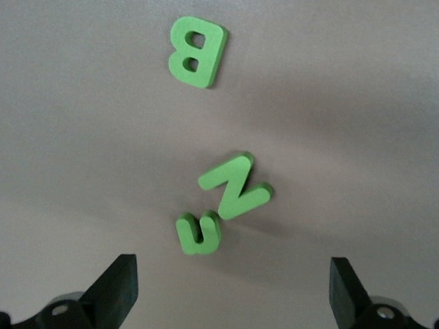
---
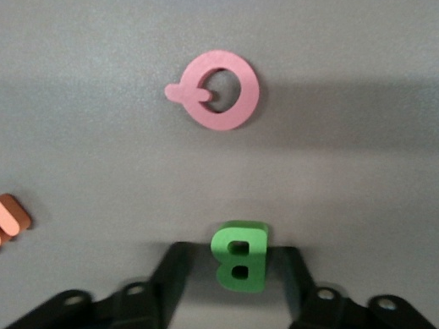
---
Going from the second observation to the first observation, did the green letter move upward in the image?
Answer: yes
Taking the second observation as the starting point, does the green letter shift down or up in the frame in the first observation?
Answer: up
